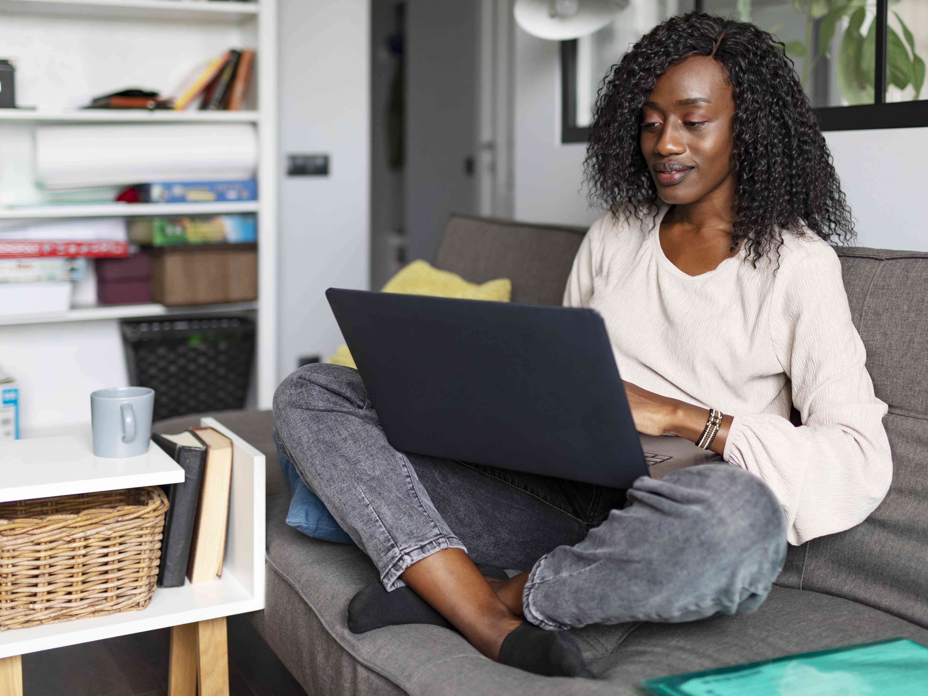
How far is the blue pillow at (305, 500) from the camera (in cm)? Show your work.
Endpoints: (273, 432), (353, 543)
True size ≈ 20.5 cm
Apparent size = √((353 − 273)² + (543 − 432)²) = 137 px
Focal length ≈ 1030 px
Depth = focal length × true size / apparent size = 1030 × 20.5 / 137 = 154.1 cm
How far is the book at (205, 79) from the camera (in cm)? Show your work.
Endpoints: (173, 107), (231, 51)
True size ≈ 24.0 cm
Apparent size = √((231 − 173)² + (107 − 51)²) = 81 px
Depth = focal length × true size / apparent size = 1030 × 24.0 / 81 = 305.2 cm
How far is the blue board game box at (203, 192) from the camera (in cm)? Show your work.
Endpoints: (137, 193), (257, 189)
True size ≈ 35.4 cm
Apparent size = √((257 − 137)² + (193 − 189)²) = 120 px
Depth = focal length × true size / apparent size = 1030 × 35.4 / 120 = 303.9 cm
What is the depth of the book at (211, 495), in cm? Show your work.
Endpoints: (212, 427), (209, 580)
True size ≈ 23.2 cm
Apparent size = √((212 − 209)² + (580 − 427)²) = 153 px
Depth = focal length × true size / apparent size = 1030 × 23.2 / 153 = 156.2 cm
